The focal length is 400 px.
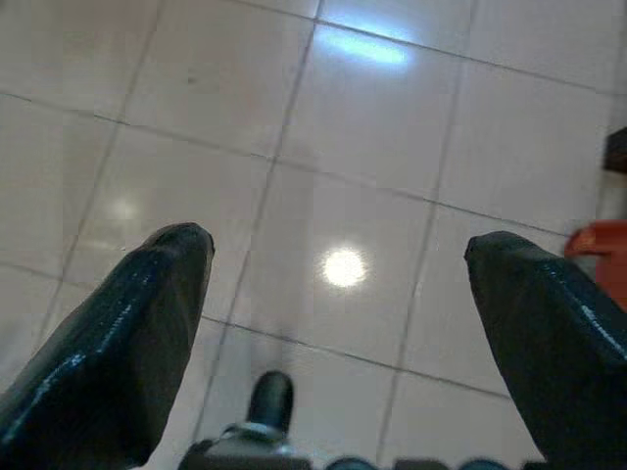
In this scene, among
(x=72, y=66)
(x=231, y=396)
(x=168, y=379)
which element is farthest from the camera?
(x=72, y=66)

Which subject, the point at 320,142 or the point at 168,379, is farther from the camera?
the point at 320,142

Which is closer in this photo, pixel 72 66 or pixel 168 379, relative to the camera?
pixel 168 379

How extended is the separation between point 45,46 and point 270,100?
0.458m

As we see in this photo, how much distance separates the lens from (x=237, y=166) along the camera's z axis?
0.705 m

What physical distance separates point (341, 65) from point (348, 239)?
0.335 meters

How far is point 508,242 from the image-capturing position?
87 millimetres

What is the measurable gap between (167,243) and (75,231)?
0.692 metres

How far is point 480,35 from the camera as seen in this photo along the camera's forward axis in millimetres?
799

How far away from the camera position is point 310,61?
754 mm

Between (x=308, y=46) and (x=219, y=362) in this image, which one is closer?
(x=219, y=362)

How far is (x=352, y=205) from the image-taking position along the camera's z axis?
0.703 meters

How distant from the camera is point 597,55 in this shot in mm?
840

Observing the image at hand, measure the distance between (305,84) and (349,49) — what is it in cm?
11.3

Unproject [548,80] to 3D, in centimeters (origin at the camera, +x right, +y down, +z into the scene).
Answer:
(48.2, -29.8, 81.2)

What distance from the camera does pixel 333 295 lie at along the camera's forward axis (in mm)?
672

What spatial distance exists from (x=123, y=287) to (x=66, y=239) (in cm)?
70.7

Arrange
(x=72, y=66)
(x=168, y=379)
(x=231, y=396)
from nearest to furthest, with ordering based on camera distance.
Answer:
(x=168, y=379) → (x=231, y=396) → (x=72, y=66)

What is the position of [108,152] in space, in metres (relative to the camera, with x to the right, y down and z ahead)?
(-0.360, -0.130, 0.699)

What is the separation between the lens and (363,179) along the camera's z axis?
71.3cm

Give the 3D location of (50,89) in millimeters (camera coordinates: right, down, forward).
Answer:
(-490, -254, 741)

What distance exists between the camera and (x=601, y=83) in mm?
833

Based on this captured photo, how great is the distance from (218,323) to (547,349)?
24.92 inches
